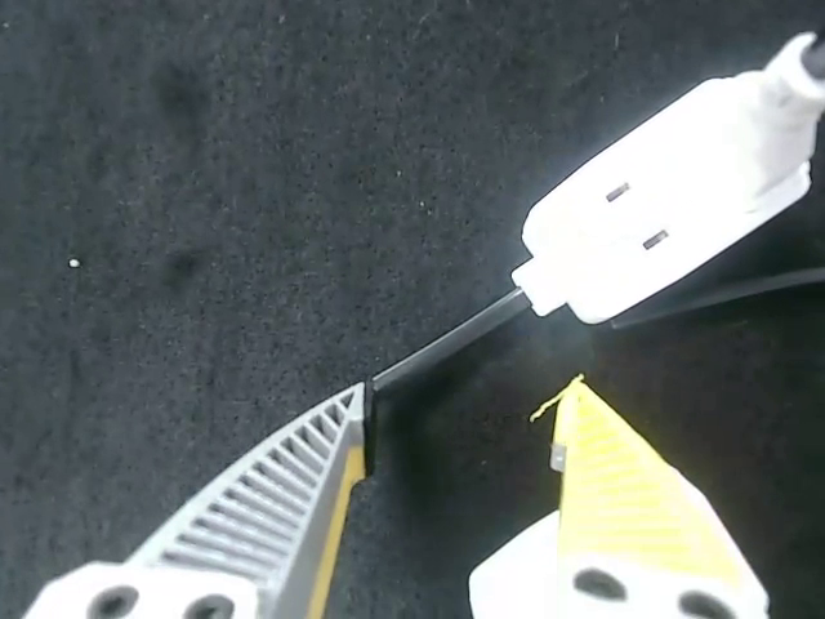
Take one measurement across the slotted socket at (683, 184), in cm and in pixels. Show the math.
True size ≈ 3.0 cm
Edge pixels: (642, 123), (726, 248)
Size in the image = √((726 − 642)² + (248 − 123)²) = 151 px
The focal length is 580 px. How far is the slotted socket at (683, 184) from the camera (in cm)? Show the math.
Distance = focal length × true size / size in the image = 580 × 3.0 / 151 = 11.5 cm
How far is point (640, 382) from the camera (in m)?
0.133
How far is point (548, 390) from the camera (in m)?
0.135
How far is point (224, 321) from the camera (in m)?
0.145
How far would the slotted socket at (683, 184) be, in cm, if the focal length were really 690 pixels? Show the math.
Distance = focal length × true size / size in the image = 690 × 3.0 / 151 = 13.7 cm
